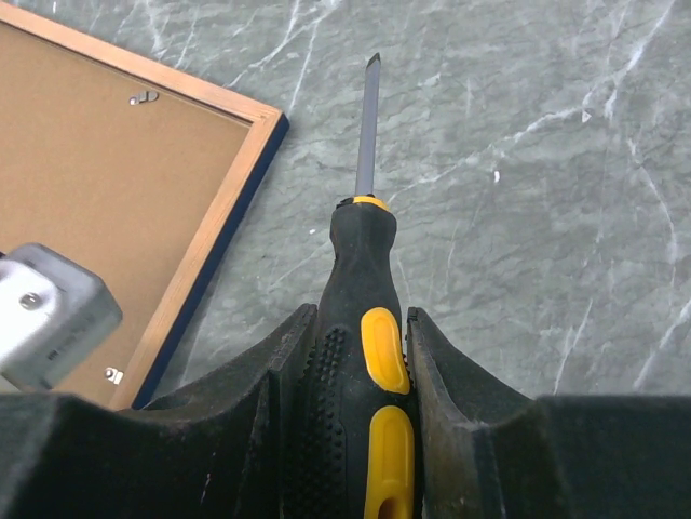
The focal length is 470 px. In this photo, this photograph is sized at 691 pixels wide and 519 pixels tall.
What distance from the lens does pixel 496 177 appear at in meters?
0.307

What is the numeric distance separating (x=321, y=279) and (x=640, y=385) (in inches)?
8.23

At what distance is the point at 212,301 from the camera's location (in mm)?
326

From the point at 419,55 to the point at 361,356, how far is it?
11.33 inches

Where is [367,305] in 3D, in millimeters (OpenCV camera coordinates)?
(6, 11, 115)

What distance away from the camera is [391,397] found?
9.9 centimetres

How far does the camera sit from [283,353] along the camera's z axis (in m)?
0.104

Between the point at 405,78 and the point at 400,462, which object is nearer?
the point at 400,462

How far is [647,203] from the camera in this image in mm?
287

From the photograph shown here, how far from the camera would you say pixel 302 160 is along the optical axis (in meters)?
0.334

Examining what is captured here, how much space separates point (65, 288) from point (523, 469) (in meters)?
0.170

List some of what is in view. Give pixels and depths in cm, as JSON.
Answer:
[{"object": "screwdriver", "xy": [365, 243], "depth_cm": 13.2}]

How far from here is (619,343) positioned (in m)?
0.275

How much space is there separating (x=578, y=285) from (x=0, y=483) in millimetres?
305

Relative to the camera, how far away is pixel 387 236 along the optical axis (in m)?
0.138

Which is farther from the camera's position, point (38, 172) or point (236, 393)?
point (38, 172)

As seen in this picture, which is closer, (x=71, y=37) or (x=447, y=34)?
(x=447, y=34)

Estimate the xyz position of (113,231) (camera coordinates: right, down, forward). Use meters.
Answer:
(-0.161, -0.019, 0.339)
